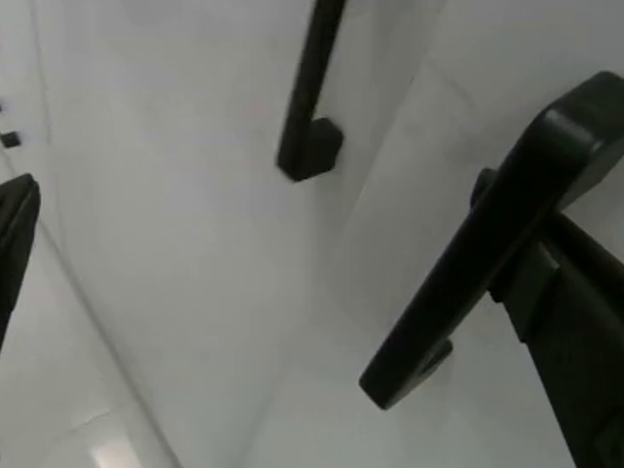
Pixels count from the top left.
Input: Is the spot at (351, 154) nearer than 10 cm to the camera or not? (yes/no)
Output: No.
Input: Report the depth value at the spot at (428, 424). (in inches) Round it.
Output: Around 8 in.
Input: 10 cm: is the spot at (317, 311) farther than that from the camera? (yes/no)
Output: Yes.
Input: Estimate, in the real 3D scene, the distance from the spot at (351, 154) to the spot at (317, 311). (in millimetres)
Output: 75 mm
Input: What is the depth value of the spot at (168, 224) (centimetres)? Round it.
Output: 33 cm or so.
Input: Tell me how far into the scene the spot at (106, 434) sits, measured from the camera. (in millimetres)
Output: Close to 682 mm.
